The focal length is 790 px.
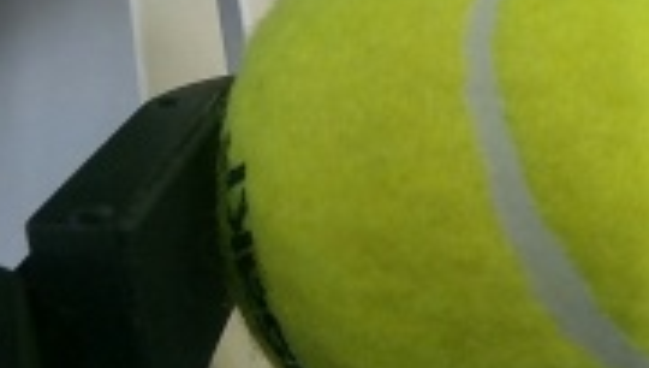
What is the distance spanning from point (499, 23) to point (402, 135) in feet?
0.04

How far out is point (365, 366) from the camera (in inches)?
2.80

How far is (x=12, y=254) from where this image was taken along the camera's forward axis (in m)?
0.29

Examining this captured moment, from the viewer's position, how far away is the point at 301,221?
73 mm

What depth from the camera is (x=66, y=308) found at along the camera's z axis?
0.08m

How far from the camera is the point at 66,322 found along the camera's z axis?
0.255ft

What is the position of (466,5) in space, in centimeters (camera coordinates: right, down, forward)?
(1.3, -1.6, 6.7)

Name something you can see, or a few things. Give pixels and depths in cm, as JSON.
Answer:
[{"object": "fuzzy yellow-green tennis ball", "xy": [528, 189], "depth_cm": 6.4}]

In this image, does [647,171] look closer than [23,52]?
Yes

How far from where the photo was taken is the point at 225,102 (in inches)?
3.90

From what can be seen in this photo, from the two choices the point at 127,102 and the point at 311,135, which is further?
the point at 127,102

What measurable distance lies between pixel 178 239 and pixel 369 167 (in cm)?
2.4

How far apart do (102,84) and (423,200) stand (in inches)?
10.22

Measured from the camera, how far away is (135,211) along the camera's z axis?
75 millimetres

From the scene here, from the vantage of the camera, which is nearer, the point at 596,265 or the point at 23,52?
the point at 596,265

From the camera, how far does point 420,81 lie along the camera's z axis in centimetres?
6.7

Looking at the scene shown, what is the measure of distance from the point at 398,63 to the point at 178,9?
87 millimetres

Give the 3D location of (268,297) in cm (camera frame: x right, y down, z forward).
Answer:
(-0.5, 1.1, 7.9)
